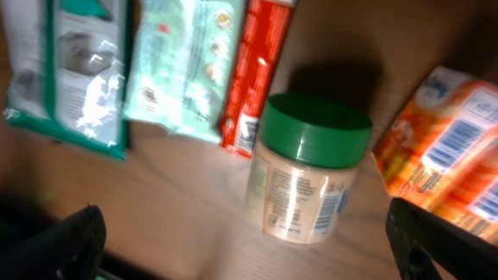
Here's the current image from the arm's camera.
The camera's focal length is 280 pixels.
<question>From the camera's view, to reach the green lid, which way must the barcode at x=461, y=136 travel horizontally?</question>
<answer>left</answer>
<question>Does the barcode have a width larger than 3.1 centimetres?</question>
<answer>No</answer>
